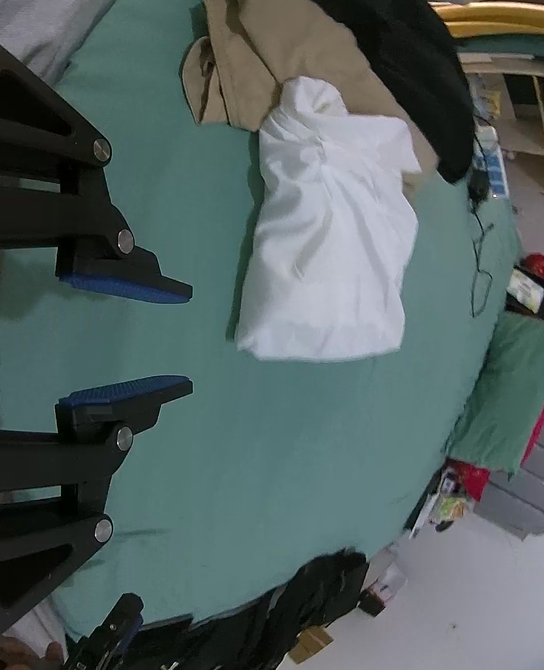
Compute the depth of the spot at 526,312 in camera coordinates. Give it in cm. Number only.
95.1
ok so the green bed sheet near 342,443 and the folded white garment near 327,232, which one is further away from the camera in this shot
green bed sheet
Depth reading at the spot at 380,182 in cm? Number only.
24.7
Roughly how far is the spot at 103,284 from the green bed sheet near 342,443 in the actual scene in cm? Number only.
44.3
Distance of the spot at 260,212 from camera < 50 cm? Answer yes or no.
Yes.
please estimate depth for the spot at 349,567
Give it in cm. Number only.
63.3
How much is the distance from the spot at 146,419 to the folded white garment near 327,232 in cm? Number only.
19.6
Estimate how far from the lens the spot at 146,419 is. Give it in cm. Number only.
8.7
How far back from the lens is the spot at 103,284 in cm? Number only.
7.3
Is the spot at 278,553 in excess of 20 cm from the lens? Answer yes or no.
Yes.
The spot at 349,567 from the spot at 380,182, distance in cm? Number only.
84.8
